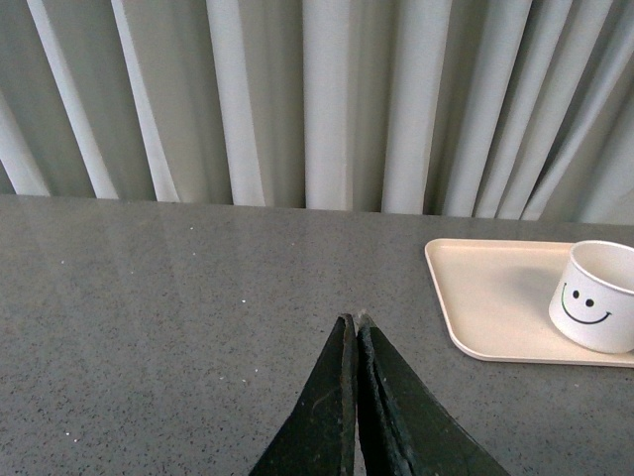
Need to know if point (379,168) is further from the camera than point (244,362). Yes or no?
yes

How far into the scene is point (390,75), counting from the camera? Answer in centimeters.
58.1 centimetres.

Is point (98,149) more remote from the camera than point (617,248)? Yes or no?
yes

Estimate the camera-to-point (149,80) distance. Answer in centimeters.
Roughly 56.0 centimetres from the viewpoint.

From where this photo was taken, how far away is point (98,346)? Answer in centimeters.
Point (98,346) sits about 40.8 centimetres away.

